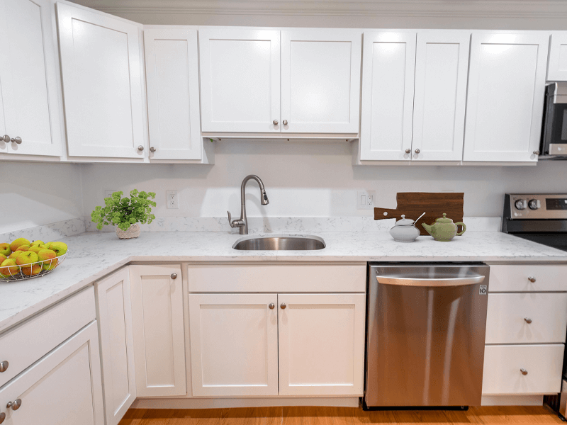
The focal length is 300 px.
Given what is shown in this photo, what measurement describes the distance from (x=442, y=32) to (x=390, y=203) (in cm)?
105

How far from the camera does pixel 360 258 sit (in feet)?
4.95

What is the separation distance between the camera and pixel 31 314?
1.00 m

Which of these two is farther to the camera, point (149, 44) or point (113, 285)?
point (149, 44)

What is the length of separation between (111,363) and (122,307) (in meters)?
0.25

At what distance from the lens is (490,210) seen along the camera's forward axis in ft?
6.80

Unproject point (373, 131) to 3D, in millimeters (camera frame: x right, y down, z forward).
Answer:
(532, -475, 1755)

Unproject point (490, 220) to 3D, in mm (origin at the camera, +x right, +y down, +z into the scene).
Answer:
(1450, 56, 2054)

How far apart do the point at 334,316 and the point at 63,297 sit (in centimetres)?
116

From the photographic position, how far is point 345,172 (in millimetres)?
2098

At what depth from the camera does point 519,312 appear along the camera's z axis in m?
1.51

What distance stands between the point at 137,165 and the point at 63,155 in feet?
1.84

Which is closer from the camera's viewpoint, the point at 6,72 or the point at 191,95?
the point at 6,72

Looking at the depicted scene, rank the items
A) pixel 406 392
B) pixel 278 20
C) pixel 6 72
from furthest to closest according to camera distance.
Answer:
pixel 278 20 → pixel 406 392 → pixel 6 72

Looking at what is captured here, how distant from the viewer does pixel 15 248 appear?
1.25 m

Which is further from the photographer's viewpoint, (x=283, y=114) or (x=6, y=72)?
(x=283, y=114)

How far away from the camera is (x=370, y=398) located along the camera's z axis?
159 centimetres

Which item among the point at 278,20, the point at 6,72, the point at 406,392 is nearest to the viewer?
the point at 6,72

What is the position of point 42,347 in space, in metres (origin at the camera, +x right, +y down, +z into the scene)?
(-0.79, 0.44, 1.04)

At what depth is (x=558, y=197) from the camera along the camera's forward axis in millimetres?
1968

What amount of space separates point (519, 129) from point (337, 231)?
1239 millimetres

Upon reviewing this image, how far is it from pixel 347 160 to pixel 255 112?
720mm

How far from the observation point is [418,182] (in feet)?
6.83
